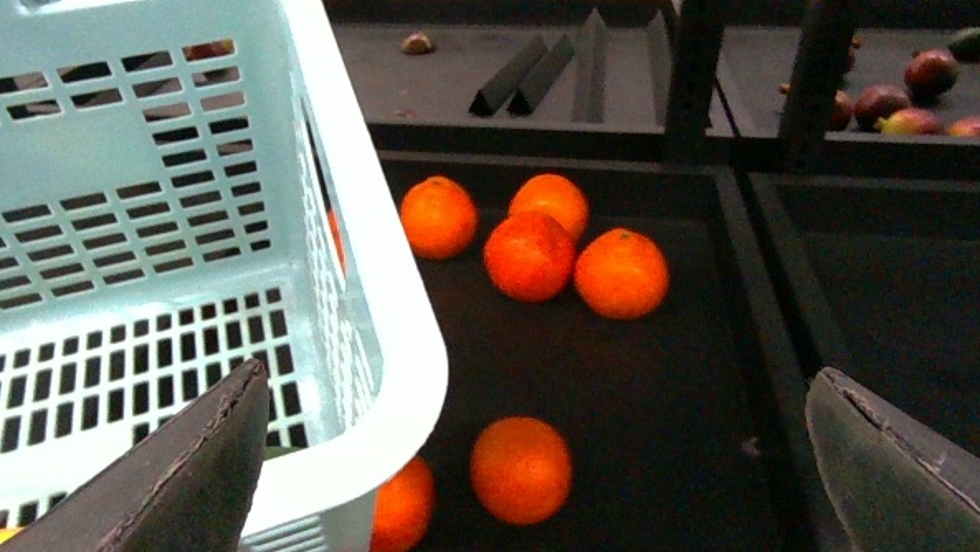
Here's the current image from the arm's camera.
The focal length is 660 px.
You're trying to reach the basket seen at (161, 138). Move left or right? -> That's left.
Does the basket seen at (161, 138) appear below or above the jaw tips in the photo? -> In the photo, the basket seen at (161, 138) is above the jaw tips.
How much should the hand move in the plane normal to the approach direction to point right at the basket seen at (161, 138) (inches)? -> You'd move 7.6 in to the left and 2.7 in down.
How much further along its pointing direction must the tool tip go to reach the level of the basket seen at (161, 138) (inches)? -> Something like 11.0 in.
